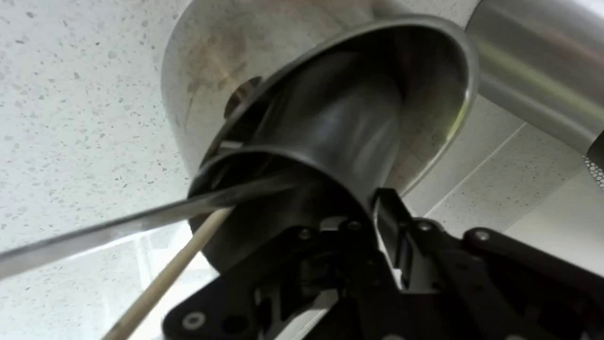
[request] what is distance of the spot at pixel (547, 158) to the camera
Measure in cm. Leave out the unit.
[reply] 52.3
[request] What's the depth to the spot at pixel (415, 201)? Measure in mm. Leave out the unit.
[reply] 576
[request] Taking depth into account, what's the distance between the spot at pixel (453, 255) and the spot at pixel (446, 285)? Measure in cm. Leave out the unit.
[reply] 1.4
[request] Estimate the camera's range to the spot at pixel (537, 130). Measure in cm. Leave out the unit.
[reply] 53.3
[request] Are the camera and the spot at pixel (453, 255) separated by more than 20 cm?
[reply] Nope.
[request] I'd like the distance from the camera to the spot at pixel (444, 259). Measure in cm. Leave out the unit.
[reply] 9.8
